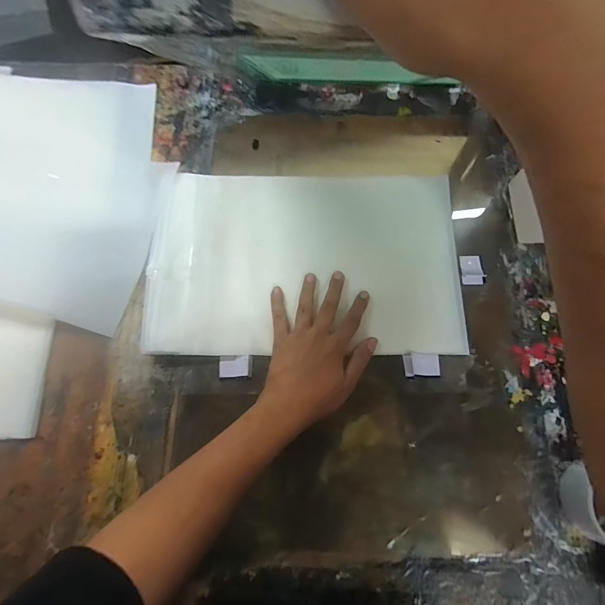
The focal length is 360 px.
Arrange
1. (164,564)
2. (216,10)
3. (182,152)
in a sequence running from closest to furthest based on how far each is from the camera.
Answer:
1. (216,10)
2. (164,564)
3. (182,152)

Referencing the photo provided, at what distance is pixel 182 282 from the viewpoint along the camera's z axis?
0.443 metres

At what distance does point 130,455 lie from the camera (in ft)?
1.338

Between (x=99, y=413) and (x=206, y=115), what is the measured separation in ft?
1.447

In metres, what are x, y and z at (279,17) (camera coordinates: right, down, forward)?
(-0.009, -0.108, 0.135)

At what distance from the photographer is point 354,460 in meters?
0.524

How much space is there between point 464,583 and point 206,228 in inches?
19.55

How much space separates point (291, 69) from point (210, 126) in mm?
199

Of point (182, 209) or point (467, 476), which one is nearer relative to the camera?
point (467, 476)

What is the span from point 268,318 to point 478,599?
1.221 feet

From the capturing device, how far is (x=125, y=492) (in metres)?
0.398

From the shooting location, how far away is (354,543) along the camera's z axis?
1.507 ft

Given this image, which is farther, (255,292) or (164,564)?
(255,292)

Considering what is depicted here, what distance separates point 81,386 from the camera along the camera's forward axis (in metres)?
0.425

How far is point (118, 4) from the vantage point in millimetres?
133

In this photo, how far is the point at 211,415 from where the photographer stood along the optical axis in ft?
1.379

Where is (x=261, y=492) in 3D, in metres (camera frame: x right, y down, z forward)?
(-0.067, 0.307, 0.578)

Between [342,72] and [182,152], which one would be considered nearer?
[342,72]

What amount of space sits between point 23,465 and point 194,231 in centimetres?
33.3

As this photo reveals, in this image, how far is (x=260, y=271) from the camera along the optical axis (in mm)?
466

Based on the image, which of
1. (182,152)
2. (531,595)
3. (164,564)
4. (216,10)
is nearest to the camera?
(216,10)

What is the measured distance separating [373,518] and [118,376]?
37.1cm

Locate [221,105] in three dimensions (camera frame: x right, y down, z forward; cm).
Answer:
(-12.4, -30.2, 54.8)
